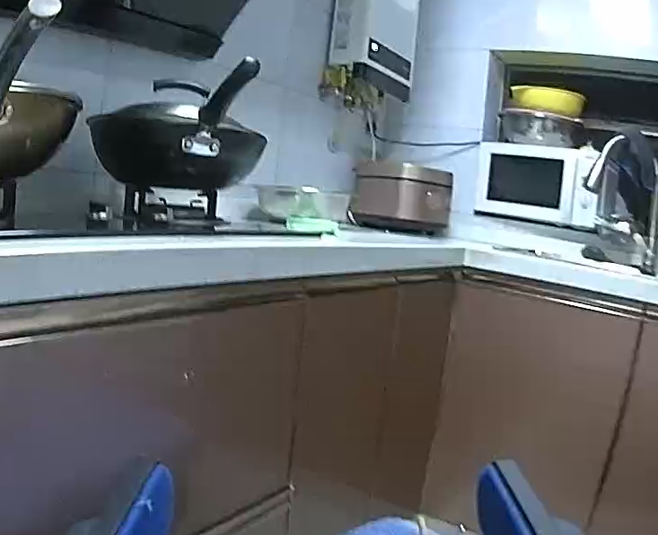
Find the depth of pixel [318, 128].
168.6 centimetres
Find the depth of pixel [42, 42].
92.1 centimetres
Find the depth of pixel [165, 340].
58.4 centimetres
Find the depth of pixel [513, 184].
172.3 centimetres
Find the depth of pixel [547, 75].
180.6 centimetres
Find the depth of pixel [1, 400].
42.3 centimetres
